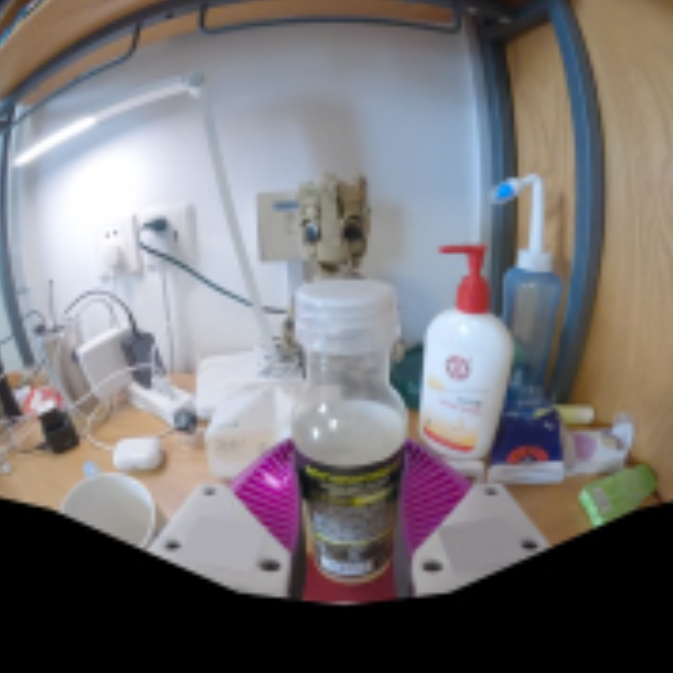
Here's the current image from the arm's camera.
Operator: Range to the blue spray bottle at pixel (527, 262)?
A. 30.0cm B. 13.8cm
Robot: A
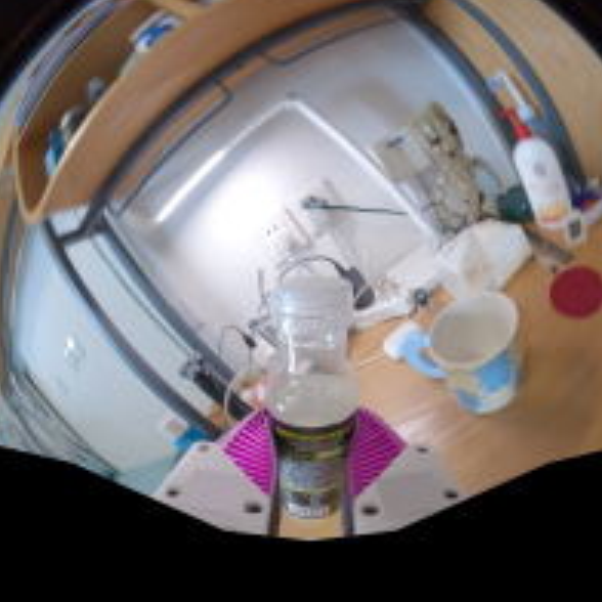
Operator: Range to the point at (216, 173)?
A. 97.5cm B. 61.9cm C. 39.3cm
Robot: B
